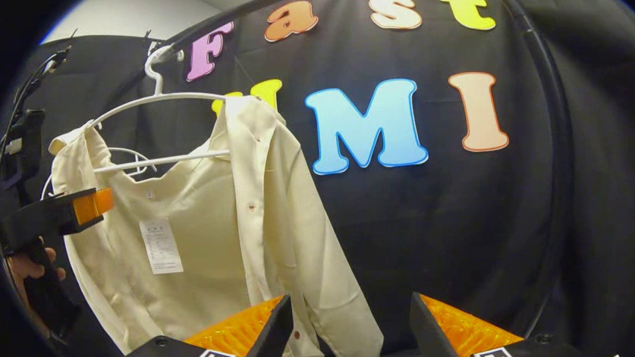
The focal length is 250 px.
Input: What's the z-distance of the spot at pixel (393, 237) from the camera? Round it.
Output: 29 inches
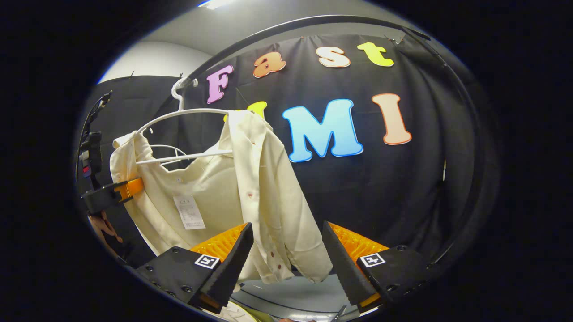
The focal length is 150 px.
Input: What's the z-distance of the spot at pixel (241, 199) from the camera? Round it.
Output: 8 inches
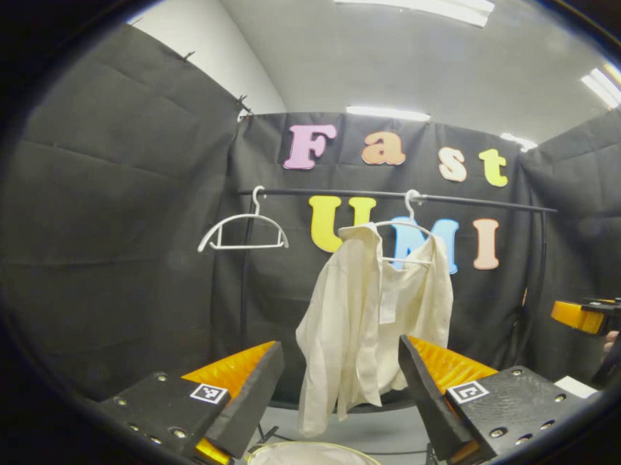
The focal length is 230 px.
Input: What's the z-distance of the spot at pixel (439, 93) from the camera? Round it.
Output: 77 inches
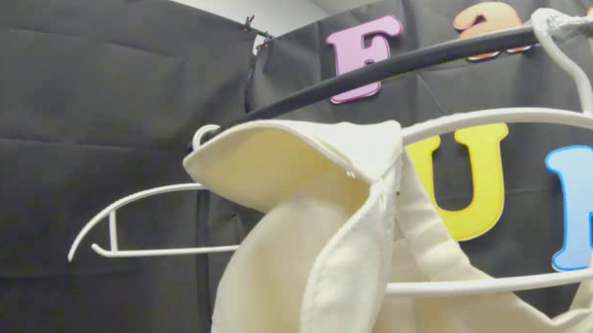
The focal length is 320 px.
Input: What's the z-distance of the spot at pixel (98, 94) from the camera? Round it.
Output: 33 inches
